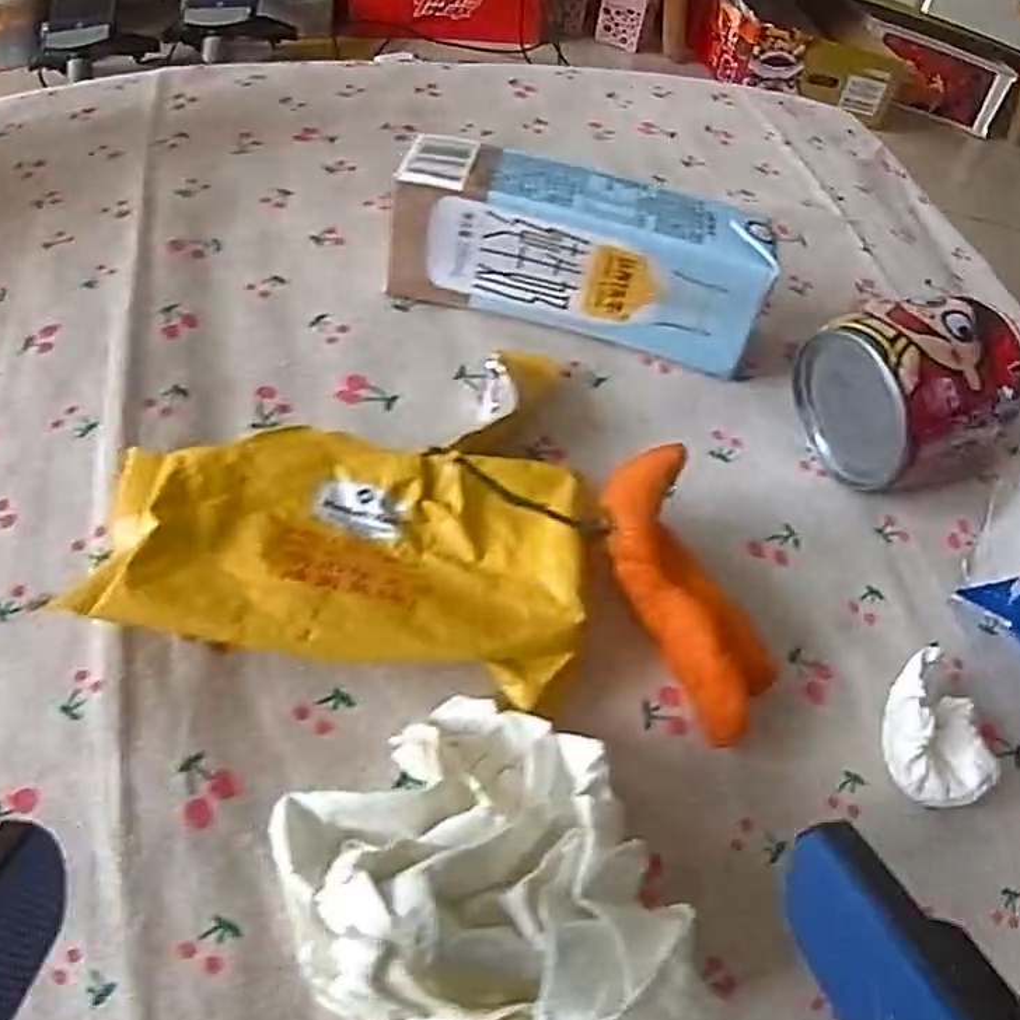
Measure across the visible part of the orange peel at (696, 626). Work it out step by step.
Real span ≈ 7.2 cm
Edges: (627, 460), (742, 735)
Span in the image = √((742 - 627)² + (735 - 460)²) = 298 px
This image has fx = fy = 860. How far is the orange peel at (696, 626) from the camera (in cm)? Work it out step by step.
Distance from the camera = focal length · real span / span in the image = 860 · 7.2 / 298 = 20.8 cm
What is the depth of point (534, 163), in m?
0.241
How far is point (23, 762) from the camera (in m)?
0.182
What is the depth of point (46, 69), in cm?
86.9
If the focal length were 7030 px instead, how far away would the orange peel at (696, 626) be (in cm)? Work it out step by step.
Distance from the camera = focal length · real span / span in the image = 7030 · 7.2 / 298 = 169.9 cm
